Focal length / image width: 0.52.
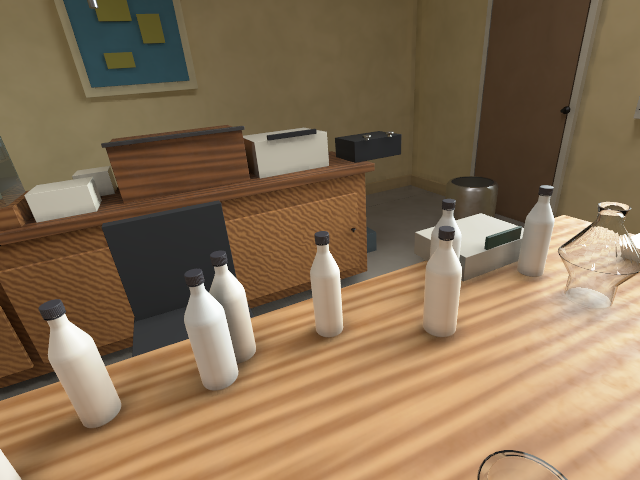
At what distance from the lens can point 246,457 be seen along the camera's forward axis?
57.5cm

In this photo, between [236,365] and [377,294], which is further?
[377,294]

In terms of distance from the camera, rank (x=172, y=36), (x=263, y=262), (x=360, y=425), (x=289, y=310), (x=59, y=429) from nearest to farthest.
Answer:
(x=360, y=425), (x=59, y=429), (x=289, y=310), (x=263, y=262), (x=172, y=36)

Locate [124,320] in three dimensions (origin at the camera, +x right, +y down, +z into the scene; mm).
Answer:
(-1084, 447, 1911)

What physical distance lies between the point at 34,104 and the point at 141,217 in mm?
2529

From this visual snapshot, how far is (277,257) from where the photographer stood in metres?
2.183

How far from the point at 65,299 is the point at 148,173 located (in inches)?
30.04

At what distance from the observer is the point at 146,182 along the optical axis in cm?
186.8

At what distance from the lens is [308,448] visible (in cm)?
58.1

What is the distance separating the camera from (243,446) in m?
0.593

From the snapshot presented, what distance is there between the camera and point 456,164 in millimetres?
4112

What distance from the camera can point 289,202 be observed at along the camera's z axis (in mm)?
2148

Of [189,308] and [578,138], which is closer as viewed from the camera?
[189,308]

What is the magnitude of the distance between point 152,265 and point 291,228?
893mm

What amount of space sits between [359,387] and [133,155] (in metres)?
1.698

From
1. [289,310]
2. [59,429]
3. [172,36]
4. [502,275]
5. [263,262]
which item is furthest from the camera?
[172,36]

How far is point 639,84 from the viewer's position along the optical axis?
242.1cm

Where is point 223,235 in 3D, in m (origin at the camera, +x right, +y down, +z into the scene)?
(-0.433, -0.020, 1.547)

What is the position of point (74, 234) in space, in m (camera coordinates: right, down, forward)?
(-1.221, -0.027, 1.713)

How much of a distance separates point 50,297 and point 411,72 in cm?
434.6

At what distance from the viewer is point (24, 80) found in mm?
2853

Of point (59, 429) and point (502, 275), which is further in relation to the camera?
point (502, 275)

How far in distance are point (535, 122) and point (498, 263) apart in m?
2.669
